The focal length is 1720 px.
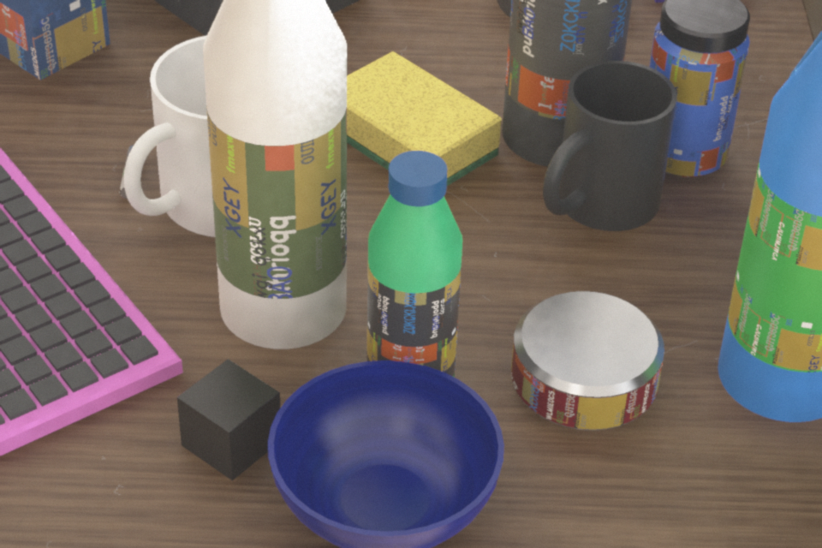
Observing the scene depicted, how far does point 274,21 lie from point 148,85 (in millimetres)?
346

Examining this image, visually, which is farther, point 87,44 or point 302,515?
point 87,44

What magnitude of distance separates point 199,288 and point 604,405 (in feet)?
0.860

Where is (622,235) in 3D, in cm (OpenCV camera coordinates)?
(13.4, -2.4, 109.1)

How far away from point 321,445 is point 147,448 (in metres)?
0.098

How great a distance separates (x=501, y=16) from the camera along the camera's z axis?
1.273 metres

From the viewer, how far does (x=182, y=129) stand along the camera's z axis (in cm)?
103.0

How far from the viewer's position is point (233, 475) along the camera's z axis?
36.55 inches

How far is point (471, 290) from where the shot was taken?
1.049 metres

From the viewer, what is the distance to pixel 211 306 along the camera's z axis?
103.3cm

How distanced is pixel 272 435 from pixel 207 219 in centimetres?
22.0

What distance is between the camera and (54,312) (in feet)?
3.282

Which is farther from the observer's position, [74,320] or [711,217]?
[711,217]

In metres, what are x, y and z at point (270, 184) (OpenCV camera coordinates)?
(-0.076, -0.048, 0.924)

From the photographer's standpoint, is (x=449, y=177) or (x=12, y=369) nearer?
(x=12, y=369)

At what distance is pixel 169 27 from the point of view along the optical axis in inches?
49.26

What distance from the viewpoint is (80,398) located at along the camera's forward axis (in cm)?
95.4
